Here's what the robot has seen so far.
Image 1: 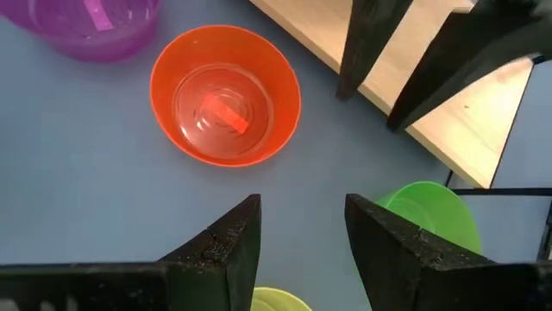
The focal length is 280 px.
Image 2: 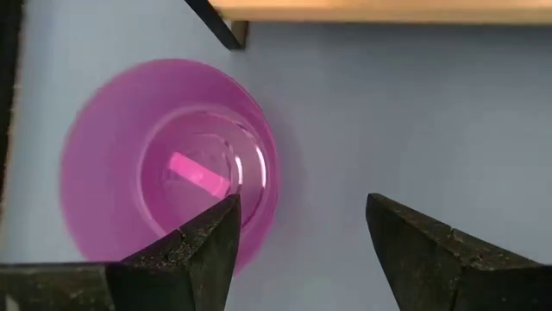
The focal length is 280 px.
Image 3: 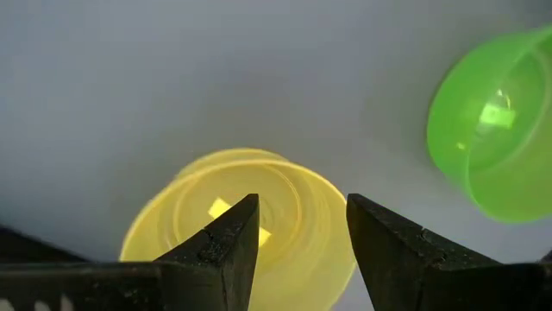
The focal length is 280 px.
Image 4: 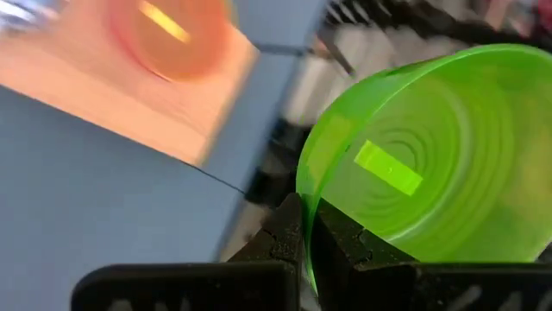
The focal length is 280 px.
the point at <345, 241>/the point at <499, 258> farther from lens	The point at <499, 258>
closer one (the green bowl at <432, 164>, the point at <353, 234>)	The point at <353, 234>
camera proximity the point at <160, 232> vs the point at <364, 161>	The point at <364, 161>
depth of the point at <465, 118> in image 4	129 millimetres
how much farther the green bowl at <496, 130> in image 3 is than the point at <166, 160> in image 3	38 millimetres
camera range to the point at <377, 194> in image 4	145 millimetres
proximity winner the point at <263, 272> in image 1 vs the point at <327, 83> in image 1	The point at <263, 272> in image 1
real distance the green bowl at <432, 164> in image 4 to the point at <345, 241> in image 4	102 millimetres
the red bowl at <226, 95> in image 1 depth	256 millimetres
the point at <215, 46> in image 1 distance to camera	244 millimetres
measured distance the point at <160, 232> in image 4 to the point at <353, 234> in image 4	437 millimetres
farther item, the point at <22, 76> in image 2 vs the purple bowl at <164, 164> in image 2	The point at <22, 76> in image 2
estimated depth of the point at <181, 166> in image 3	156 millimetres
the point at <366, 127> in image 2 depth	177 millimetres
